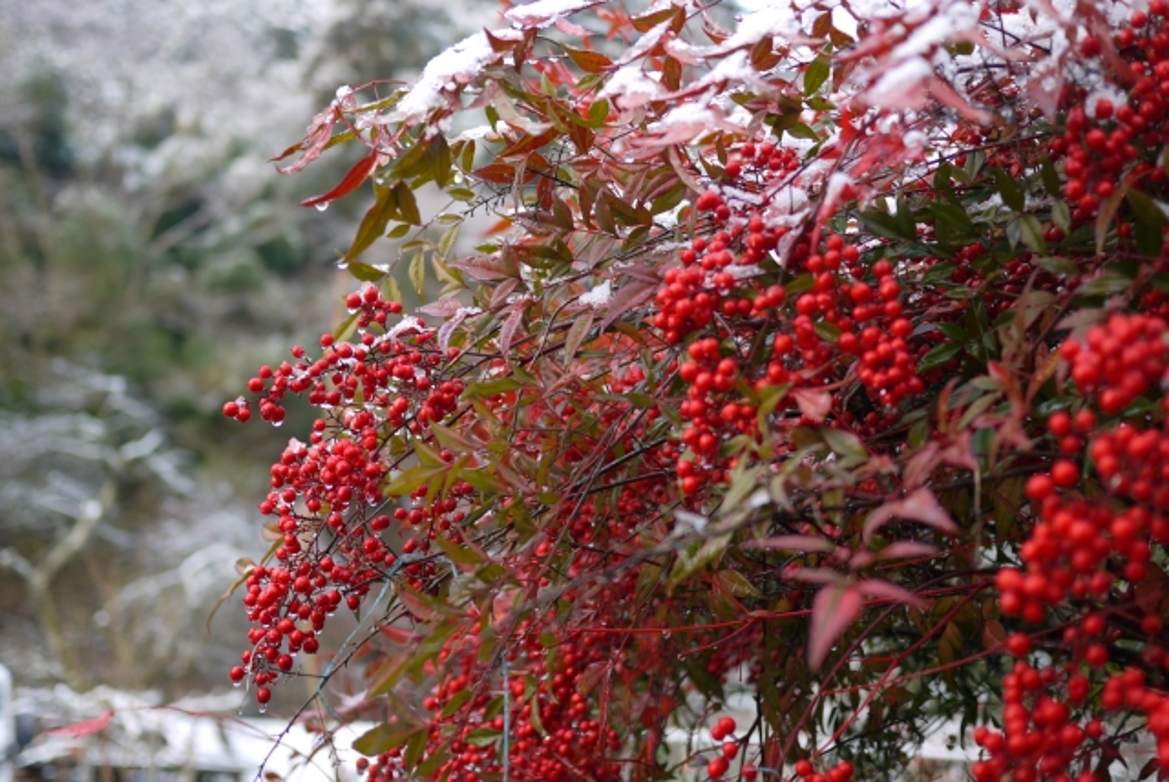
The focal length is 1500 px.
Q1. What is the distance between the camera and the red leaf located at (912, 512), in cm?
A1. Approximately 60.7cm.

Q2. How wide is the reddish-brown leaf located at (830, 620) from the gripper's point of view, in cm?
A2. Close to 1.5cm.

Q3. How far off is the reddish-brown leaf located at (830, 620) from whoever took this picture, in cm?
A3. The camera is 58.8cm from the reddish-brown leaf located at (830, 620).

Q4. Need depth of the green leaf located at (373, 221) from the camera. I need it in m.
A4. The green leaf located at (373, 221) sits about 0.699m away.

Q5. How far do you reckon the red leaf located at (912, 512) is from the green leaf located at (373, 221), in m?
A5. Looks like 0.280m.

